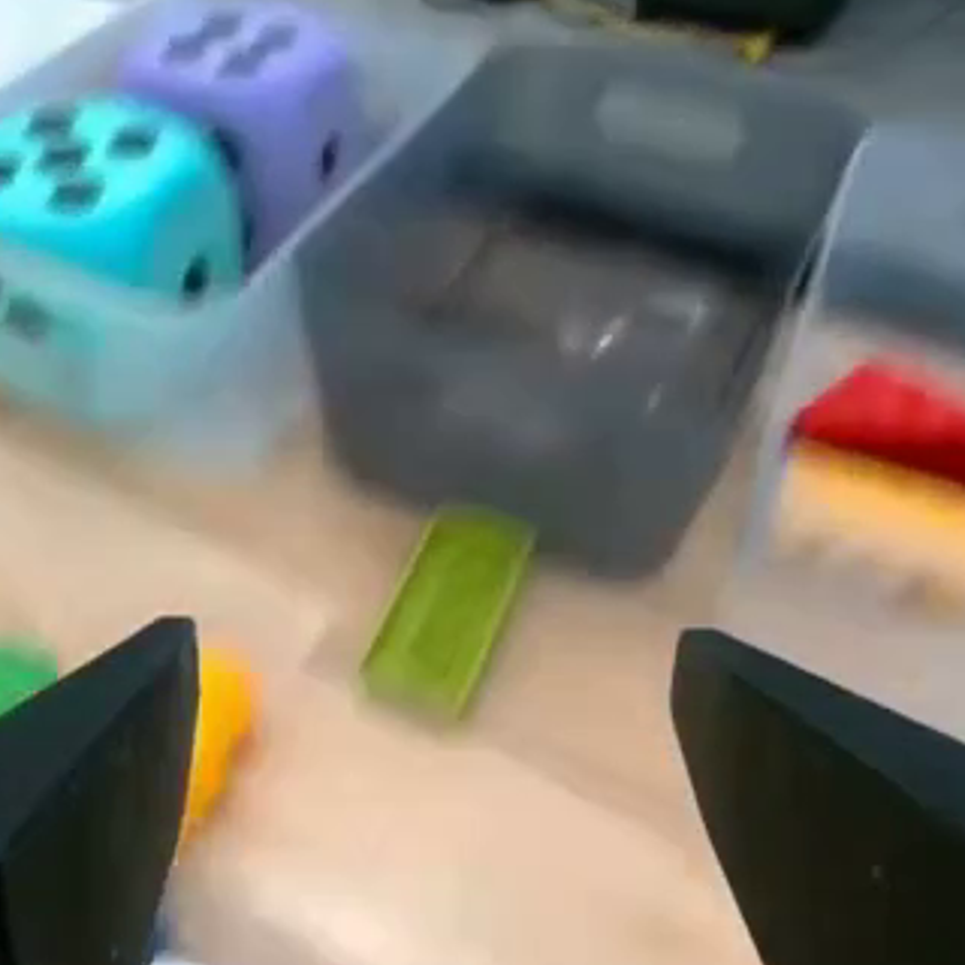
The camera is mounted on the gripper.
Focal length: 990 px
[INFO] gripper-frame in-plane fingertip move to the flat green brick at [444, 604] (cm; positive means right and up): (1.8, -7.8)
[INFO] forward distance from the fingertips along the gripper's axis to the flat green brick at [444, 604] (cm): 16.8
